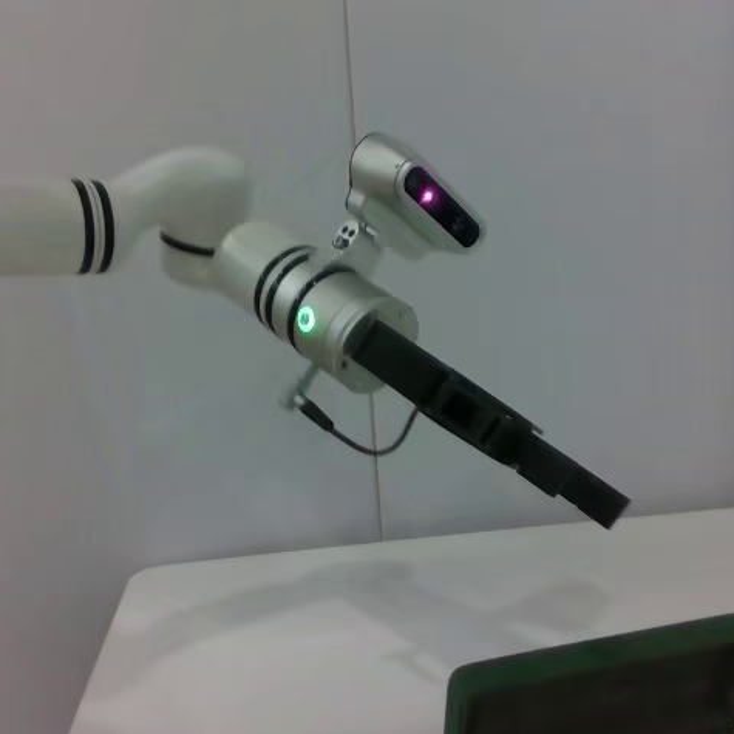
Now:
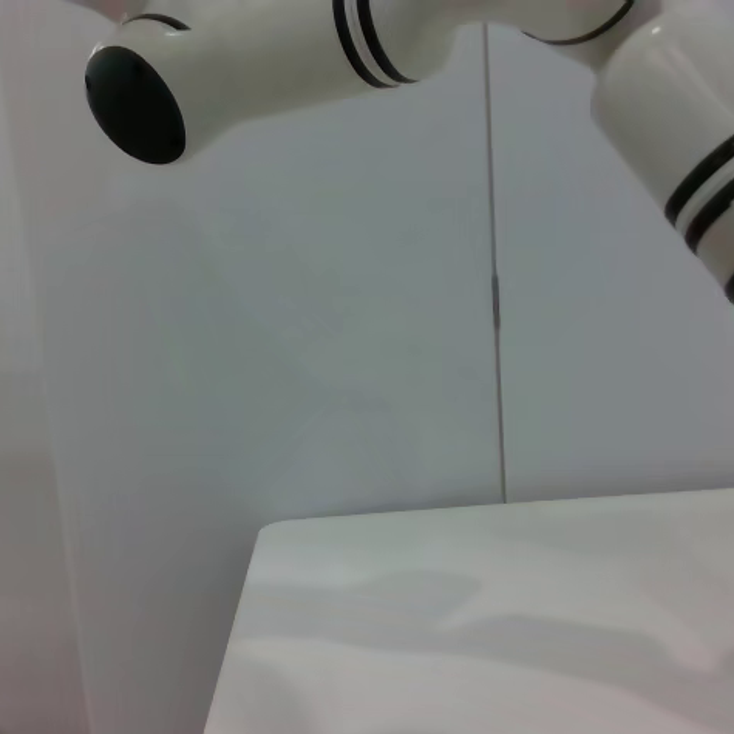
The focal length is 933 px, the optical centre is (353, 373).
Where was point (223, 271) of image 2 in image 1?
[89, 314]
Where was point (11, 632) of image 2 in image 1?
out of view
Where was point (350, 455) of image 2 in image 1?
[224, 497]
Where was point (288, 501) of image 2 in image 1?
[161, 546]
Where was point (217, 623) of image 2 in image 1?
[89, 674]
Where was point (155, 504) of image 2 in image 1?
[21, 554]
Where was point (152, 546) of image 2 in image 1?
[18, 597]
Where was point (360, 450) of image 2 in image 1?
[235, 492]
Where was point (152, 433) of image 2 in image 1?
[16, 481]
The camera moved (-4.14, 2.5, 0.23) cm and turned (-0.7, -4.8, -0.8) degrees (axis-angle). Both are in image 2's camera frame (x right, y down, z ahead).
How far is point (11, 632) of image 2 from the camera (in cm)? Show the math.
In image 1: out of view, so can't triangulate
Estimated depth: about 162.8 cm
